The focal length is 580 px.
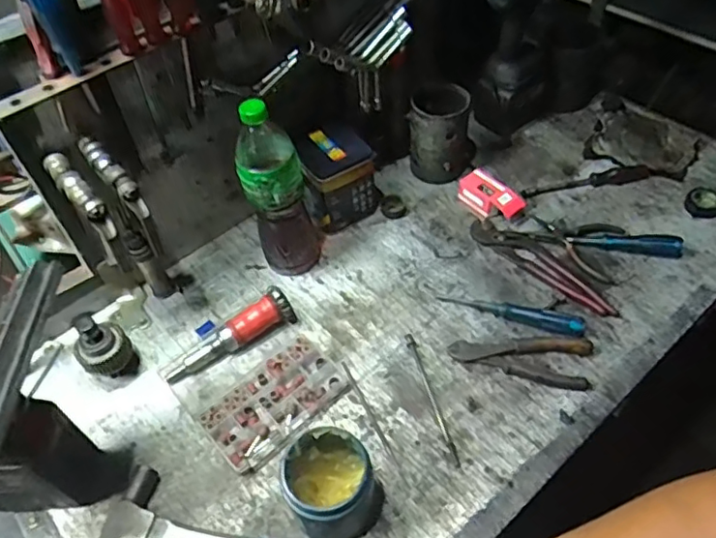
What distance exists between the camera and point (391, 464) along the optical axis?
0.68 meters

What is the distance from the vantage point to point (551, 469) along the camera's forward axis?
66.0cm

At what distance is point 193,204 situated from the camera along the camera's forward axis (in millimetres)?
854

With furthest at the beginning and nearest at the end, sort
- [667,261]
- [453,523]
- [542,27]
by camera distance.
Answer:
[542,27]
[667,261]
[453,523]

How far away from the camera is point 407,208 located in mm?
931

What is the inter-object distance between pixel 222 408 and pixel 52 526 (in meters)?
0.22

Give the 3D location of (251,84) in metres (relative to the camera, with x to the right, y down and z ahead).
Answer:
(-0.141, -0.243, 0.770)

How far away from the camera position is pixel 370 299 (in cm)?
82.6

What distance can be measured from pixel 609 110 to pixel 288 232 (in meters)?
0.62

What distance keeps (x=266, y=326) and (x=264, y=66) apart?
1.123 feet

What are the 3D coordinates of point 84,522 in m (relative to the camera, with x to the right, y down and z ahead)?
(-0.308, 0.285, 0.660)

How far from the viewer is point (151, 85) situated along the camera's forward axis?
2.254 ft

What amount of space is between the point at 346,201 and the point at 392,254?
10.4cm

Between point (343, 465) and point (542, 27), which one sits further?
point (542, 27)

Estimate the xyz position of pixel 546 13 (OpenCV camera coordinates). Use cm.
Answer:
(29.5, -40.2, 91.8)

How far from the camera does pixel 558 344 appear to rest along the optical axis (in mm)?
747

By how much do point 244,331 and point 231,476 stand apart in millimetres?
182

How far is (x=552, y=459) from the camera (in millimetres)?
667

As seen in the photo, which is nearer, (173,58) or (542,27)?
(173,58)

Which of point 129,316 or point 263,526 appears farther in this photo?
point 129,316

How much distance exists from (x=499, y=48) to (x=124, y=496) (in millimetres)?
820

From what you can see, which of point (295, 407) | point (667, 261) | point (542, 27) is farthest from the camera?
point (542, 27)

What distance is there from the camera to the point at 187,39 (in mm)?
655
